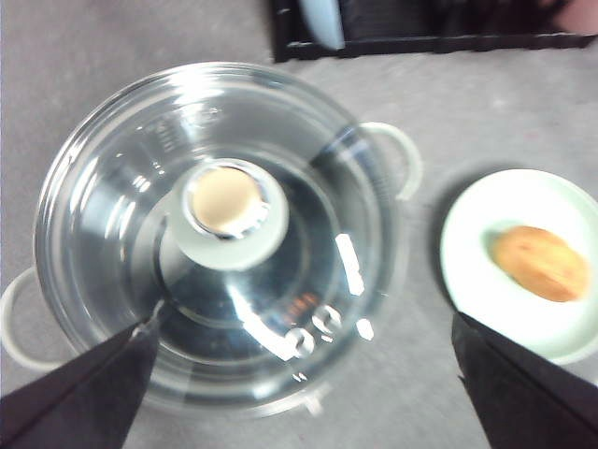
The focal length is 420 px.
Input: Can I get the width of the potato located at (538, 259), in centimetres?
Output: About 6.0 centimetres.
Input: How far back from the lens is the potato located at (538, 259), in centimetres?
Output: About 41.1 centimetres.
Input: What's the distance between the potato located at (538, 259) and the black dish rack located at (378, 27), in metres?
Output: About 0.314 metres.
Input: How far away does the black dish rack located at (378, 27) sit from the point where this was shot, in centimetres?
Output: About 50.3 centimetres.
